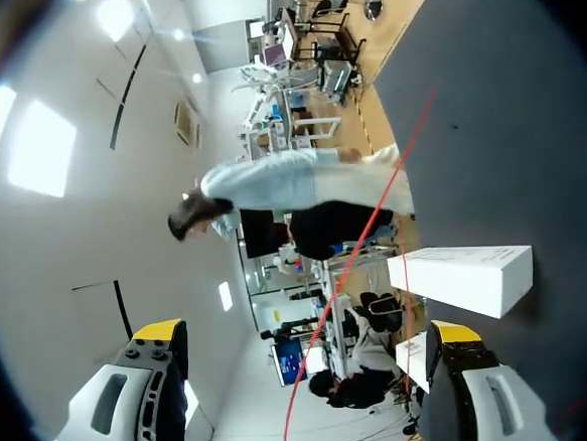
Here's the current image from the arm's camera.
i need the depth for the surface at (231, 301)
4.714 m
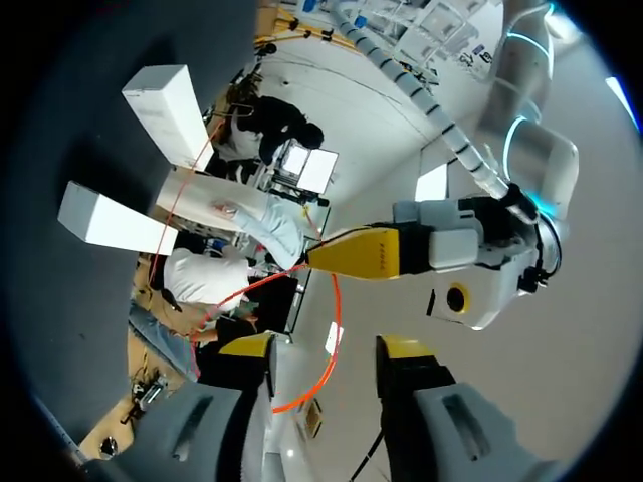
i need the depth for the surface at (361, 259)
0.109 m
